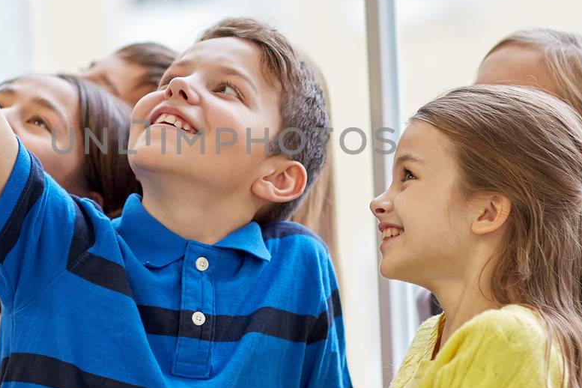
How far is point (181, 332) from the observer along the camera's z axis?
0.97m

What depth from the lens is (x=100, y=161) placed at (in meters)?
1.21

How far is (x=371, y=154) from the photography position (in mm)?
1319

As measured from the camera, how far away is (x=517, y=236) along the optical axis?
2.99ft

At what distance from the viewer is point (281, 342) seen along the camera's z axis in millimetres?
990

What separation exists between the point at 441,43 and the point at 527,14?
63cm

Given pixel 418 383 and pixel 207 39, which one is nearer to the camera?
pixel 418 383

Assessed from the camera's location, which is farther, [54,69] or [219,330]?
[54,69]

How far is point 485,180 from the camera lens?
0.91 meters

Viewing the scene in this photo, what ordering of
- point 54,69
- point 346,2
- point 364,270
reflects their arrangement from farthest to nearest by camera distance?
point 346,2, point 54,69, point 364,270

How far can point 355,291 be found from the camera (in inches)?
98.9

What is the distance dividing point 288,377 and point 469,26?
399cm

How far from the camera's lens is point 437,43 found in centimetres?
442

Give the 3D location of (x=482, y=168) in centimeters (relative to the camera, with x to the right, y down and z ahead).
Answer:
(16, -2, 91)

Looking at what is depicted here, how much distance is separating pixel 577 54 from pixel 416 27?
11.4 ft

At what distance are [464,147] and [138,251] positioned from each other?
31 cm

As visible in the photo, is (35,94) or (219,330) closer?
(219,330)

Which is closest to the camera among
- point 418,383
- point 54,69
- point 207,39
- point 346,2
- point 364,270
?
point 418,383

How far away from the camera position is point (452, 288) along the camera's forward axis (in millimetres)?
929

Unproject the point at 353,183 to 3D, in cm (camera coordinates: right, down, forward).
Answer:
(22, -4, 381)

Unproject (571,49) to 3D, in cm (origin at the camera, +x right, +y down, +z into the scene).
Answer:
(28, -14, 109)

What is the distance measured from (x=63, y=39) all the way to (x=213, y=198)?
4050 mm

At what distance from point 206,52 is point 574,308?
41cm
